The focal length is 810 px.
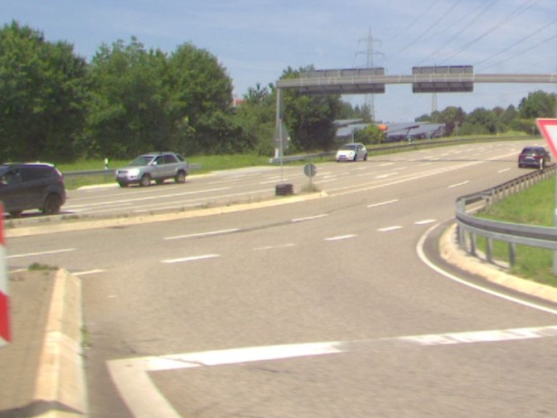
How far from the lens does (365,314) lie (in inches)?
373

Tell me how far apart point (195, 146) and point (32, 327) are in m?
60.4

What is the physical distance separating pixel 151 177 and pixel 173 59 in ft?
85.4

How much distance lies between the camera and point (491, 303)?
10.4 m

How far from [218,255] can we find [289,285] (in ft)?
15.4

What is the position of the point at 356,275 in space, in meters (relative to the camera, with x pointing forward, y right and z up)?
(13.40, 1.31, -1.05)

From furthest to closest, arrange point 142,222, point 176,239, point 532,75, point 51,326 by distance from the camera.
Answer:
1. point 532,75
2. point 142,222
3. point 176,239
4. point 51,326

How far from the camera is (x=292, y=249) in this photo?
709 inches

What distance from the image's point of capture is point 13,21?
58.8 meters

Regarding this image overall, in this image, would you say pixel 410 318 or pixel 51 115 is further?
pixel 51 115

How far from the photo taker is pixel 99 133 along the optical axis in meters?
61.0

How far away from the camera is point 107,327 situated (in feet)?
28.9

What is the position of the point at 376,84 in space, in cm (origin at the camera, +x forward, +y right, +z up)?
(6427, 785, 954)

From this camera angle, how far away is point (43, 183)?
2909cm

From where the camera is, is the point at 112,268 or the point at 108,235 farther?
the point at 108,235

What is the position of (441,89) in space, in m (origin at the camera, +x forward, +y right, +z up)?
(63.12, 12.88, 9.07)

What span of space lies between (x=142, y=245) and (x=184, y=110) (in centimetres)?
4921

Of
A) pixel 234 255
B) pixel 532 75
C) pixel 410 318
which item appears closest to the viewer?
pixel 410 318

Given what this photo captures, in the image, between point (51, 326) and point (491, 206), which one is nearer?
point (51, 326)

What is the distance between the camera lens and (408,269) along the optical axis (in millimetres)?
14542

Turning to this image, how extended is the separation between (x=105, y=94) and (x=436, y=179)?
27.5m

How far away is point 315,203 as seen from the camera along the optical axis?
32.4 metres

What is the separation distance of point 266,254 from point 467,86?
48.7 metres
